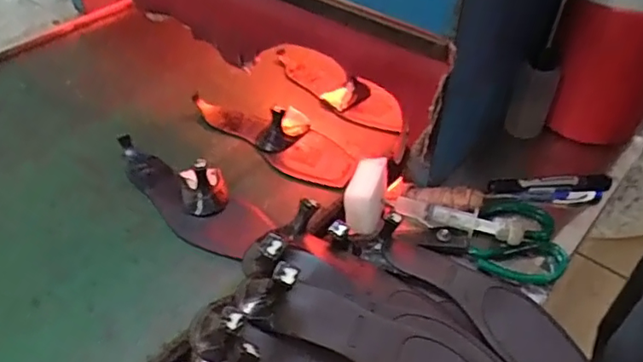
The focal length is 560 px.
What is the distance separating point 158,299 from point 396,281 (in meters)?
0.230

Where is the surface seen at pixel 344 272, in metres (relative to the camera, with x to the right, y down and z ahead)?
(0.020, 0.077, 0.466)

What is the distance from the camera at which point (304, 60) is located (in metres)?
0.805

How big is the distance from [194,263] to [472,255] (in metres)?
0.279

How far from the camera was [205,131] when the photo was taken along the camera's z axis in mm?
721

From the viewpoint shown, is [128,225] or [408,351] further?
[128,225]

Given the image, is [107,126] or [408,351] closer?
[408,351]

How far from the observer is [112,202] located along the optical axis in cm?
63.3

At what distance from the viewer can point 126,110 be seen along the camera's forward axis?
74.7 cm

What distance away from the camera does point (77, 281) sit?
55.5cm

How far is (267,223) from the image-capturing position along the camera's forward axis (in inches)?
23.77

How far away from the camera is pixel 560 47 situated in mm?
599

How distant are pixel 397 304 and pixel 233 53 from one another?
0.406 meters

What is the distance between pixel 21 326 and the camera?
521mm

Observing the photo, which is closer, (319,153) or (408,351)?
(408,351)

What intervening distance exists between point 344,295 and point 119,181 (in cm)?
35.1

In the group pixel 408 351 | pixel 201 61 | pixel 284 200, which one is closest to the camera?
pixel 408 351

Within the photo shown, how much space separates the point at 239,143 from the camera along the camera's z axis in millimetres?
700

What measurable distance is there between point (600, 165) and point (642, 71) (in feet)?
0.506

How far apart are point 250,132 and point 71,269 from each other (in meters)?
0.270

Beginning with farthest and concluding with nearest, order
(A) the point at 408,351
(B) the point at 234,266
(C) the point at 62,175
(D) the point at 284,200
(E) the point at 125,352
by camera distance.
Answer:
(C) the point at 62,175 > (D) the point at 284,200 > (B) the point at 234,266 > (E) the point at 125,352 > (A) the point at 408,351

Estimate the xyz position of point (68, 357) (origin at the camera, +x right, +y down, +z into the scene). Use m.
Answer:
(-0.225, 0.157, 0.500)

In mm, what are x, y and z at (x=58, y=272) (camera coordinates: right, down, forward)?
(-263, 92, 563)
